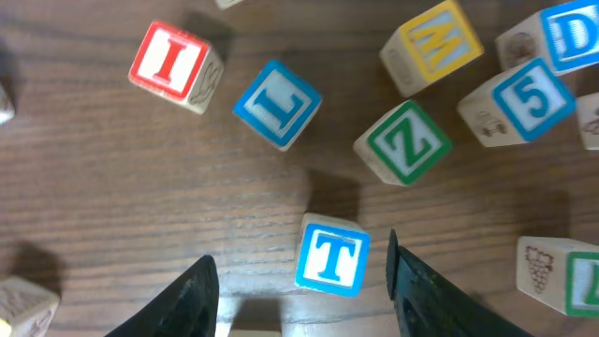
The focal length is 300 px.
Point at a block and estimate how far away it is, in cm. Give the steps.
Pixel: (178, 66)
Edge pixels: (164, 97), (192, 35)
Apparent size = sqrt((192 - 164)^2 + (97 - 35)^2) = 68 px
Physical size ≈ 3.1 cm
Distance = focal length * physical size / apparent size = 300 * 3.1 / 68 = 13.7 cm
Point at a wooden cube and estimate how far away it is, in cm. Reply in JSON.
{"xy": [558, 261], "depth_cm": 14.2}
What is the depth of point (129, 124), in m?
0.17
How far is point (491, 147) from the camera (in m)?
0.17
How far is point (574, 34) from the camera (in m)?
0.14
